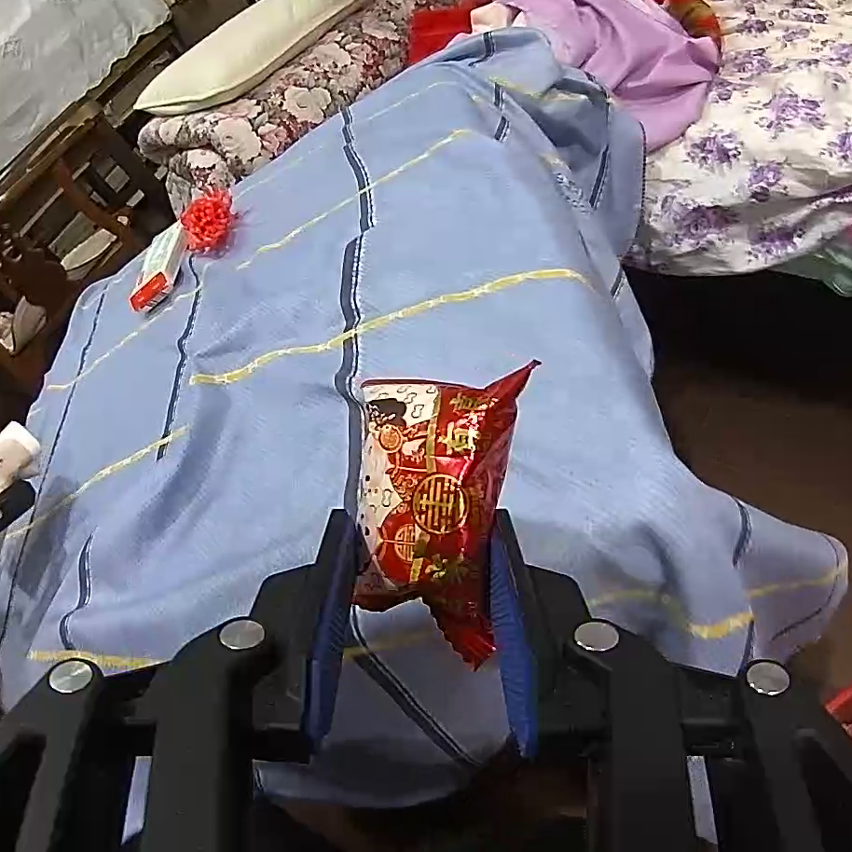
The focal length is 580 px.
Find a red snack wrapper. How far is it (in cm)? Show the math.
Pixel: (438, 486)
Opposite edges: (358, 494), (494, 514)
Size in the image = sqrt((494 - 358)^2 + (514 - 494)^2) = 137 px
Actual size ≈ 2.9 cm
Distance from the camera = focal length * actual size / size in the image = 580 * 2.9 / 137 = 12.3 cm
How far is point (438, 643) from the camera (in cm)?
19.0
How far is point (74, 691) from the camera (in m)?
0.064
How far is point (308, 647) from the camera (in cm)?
8.1
